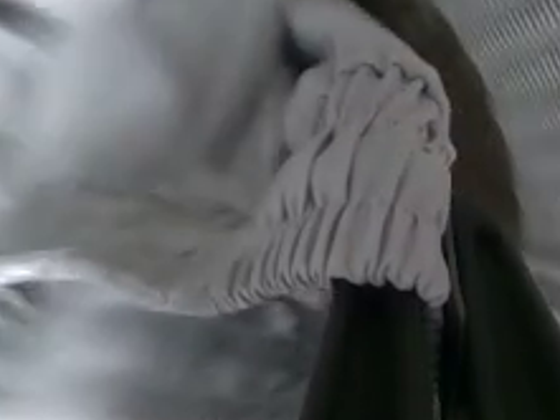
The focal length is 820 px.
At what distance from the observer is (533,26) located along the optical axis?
0.562 meters

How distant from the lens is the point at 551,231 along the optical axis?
0.640 meters

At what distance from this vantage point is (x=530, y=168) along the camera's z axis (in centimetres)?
64.2

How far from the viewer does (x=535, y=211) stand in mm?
653
